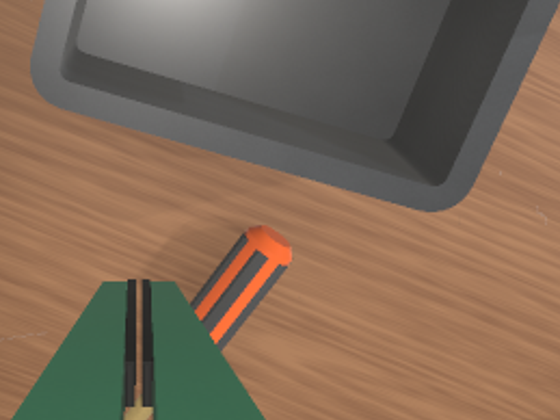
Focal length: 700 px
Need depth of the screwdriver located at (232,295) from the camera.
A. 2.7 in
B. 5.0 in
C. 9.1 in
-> C
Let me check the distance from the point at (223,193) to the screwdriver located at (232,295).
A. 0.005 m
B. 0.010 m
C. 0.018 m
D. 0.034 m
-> D
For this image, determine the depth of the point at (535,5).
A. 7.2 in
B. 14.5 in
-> A
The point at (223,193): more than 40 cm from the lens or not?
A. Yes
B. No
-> B
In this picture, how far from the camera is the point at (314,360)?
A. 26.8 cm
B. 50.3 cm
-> A
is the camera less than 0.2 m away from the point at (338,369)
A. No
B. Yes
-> A
